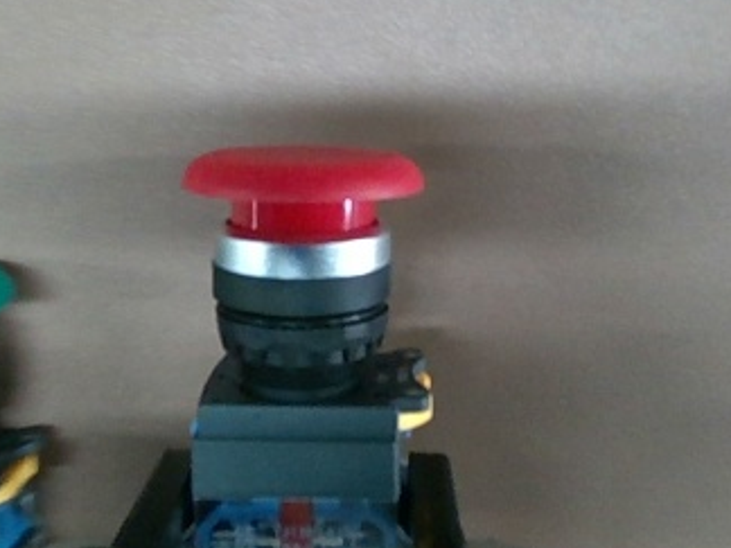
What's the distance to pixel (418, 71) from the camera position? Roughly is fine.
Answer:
0.17 m
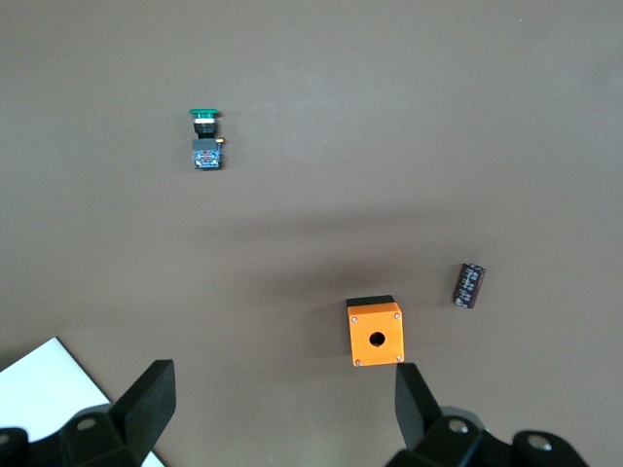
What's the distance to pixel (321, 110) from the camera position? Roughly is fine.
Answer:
0.52 m
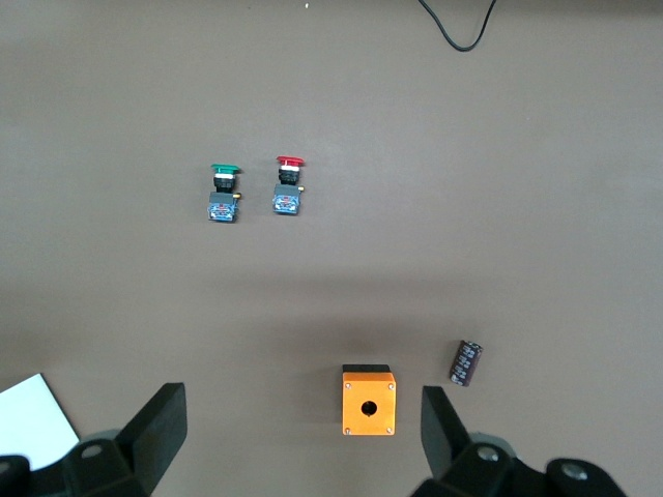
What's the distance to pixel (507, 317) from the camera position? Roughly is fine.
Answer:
0.60 m
